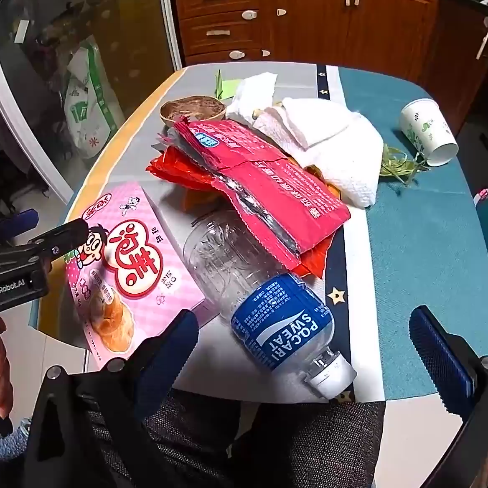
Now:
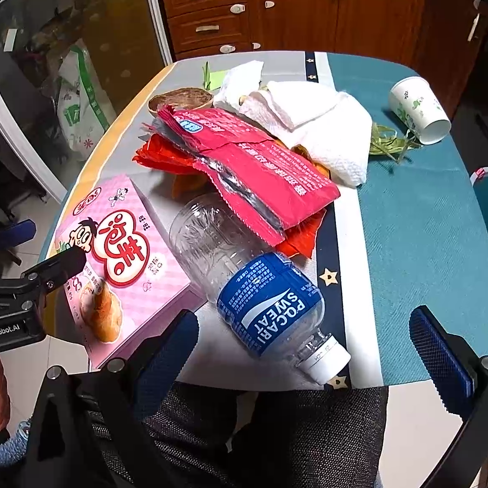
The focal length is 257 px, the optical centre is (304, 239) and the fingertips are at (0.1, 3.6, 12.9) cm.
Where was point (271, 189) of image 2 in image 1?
[288, 212]
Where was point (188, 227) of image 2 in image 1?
[203, 244]
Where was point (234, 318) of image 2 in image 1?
[248, 335]
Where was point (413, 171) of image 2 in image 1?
[420, 193]
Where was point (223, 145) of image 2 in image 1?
[241, 163]
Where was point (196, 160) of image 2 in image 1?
[214, 178]
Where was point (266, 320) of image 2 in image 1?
[281, 339]
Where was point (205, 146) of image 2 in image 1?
[224, 164]
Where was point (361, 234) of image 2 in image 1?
[369, 254]
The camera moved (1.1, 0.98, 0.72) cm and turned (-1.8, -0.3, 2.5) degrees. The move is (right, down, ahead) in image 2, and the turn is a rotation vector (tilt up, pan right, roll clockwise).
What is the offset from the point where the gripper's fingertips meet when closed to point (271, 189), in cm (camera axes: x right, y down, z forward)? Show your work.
In image 1: (288, 212)
Lens distortion: small
Without the rotation = (288, 212) rotated by (1.8, 0.3, -2.5) degrees = (288, 205)
Parallax in x = 288 - 271 = 17 px
Pixels from centre = 288 - 304 = -16 px
Depth = (focal length * move right - pixels from centre * move ahead) / parallax = (257 * 1.1 - (-16) * 0.72) / 17 = (282.7 - (-11.52)) / 17 = 294.22 / 17 = 17.3 cm
Right of the camera = (x - centre x) * depth / focal length = (271 - 304) * 17.3 / 257 = -2.2 cm
Down from the camera = (y - centre y) * depth / focal length = (189 - 239) * 17.3 / 257 = -3.4 cm
Offset = (right, down, depth) - fingertips = (-2.2, -3.4, 17.3) - (0.1, 3.6, 12.9) = (-2.3, -7.0, 4.4) cm
Between the fingers? no
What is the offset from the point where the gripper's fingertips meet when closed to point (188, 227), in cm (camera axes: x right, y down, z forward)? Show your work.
In image 1: (203, 244)
Lens distortion: too large to triangulate
Estimated depth ~ 17.7 cm
Right of the camera ~ -8.6 cm
Down from the camera ~ -0.9 cm
Offset = (right, down, depth) - fingertips = (-8.6, -0.9, 17.7) - (0.1, 3.6, 12.9) = (-8.7, -4.5, 4.8) cm
Between the fingers? no
